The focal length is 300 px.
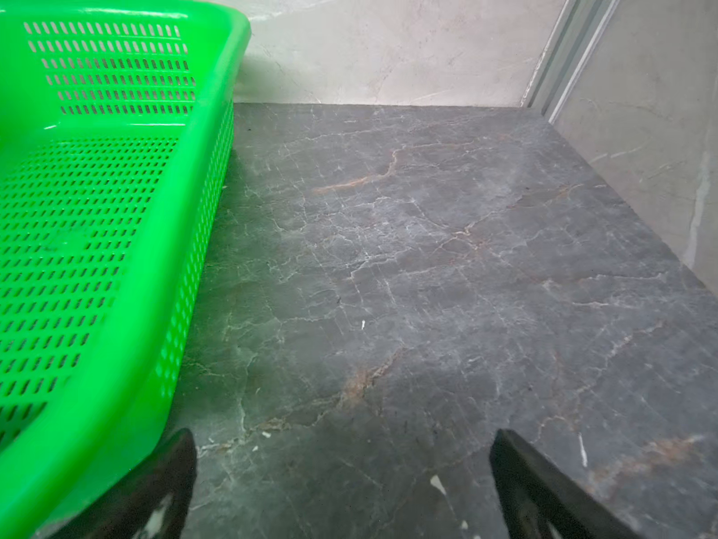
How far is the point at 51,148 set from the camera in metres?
0.255

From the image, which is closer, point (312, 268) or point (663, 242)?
point (312, 268)

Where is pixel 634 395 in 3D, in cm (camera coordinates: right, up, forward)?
(15.8, -6.7, 17.7)

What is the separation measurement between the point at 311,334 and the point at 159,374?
7.9 centimetres

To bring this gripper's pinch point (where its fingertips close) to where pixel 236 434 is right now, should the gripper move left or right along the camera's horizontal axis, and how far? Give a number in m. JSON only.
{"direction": "left", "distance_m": 0.058}

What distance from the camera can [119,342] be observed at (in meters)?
0.080

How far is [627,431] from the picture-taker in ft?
0.539

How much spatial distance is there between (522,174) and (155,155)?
0.348 metres

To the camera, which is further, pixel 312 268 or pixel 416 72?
pixel 416 72

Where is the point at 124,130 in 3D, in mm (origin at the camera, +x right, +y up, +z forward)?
(-218, 120, 274)

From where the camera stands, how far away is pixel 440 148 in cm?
33.1

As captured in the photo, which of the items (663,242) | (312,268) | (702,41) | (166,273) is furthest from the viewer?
(702,41)

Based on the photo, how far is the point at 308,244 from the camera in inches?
8.91

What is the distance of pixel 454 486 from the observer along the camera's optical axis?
0.462 ft

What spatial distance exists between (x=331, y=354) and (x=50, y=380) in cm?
14.3

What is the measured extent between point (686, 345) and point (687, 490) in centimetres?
9.1

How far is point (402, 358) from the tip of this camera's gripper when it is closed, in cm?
8.8

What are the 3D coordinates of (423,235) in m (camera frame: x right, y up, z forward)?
(0.052, 0.026, 0.244)

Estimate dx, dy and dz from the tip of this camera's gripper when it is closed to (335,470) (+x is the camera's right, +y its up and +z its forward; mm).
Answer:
(-9, -37, 45)

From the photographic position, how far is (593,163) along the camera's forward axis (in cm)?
37.0

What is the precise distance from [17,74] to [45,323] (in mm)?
200

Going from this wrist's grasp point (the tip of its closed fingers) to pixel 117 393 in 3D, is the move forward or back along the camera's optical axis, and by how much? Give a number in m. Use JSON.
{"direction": "back", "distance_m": 0.019}

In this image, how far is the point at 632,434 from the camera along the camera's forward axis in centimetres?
16.4

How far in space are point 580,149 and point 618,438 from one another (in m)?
0.343

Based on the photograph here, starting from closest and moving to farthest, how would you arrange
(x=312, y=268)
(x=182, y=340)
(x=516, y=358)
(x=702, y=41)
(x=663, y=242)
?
(x=182, y=340) < (x=516, y=358) < (x=312, y=268) < (x=663, y=242) < (x=702, y=41)

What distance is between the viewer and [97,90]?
25.4 centimetres

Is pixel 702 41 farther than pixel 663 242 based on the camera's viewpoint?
Yes
